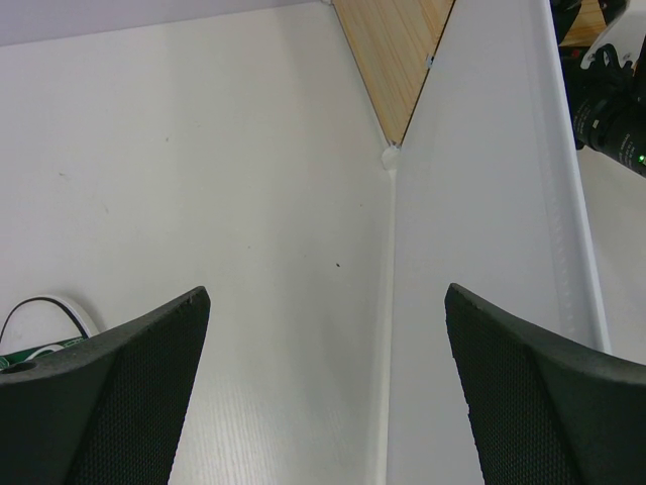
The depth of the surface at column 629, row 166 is 33 centimetres.
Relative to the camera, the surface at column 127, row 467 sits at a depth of 9 centimetres.
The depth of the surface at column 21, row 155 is 48 centimetres.
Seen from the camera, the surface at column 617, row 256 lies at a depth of 48 centimetres.
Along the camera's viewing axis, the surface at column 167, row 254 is 45 centimetres out.
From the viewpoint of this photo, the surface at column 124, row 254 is 44 centimetres away.
